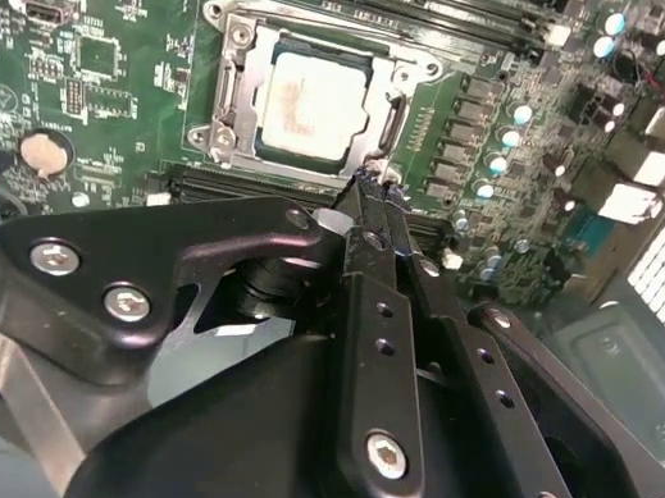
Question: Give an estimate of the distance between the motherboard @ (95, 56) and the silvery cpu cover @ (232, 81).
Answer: 5.8 cm

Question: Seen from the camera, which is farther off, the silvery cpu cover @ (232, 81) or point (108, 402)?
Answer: The silvery cpu cover @ (232, 81)

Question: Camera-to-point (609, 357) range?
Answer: 22.1 cm

